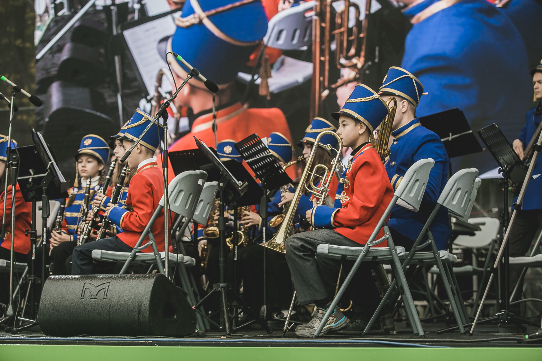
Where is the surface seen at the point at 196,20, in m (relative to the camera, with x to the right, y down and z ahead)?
(-0.95, -2.03, 13.70)

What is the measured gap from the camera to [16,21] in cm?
1516

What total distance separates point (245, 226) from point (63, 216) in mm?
1859

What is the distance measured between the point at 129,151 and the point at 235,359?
2612 millimetres

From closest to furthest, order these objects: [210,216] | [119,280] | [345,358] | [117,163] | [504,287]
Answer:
[345,358], [119,280], [504,287], [117,163], [210,216]

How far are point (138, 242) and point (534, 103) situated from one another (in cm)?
581

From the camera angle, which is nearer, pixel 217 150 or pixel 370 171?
pixel 370 171

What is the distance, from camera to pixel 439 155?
7.34 m

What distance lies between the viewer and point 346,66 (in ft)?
41.4

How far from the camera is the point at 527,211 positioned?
29.9 feet

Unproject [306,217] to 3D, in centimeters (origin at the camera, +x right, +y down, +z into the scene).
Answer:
(24, 25, 719)

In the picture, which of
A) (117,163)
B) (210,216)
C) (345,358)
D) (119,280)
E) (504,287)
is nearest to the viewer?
(345,358)

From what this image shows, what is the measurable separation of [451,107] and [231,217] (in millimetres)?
2920

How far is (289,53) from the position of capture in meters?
13.1

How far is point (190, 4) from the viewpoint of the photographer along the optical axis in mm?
13734

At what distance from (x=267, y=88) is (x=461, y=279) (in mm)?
3276

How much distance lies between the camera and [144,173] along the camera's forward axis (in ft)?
26.8

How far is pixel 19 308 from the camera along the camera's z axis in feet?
29.1

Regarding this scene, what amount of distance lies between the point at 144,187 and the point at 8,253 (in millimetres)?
2480

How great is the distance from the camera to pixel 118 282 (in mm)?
5969

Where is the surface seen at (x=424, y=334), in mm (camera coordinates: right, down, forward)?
(919, 921, 6453)

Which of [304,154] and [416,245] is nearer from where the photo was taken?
[416,245]

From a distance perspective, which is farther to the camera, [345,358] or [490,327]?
[490,327]
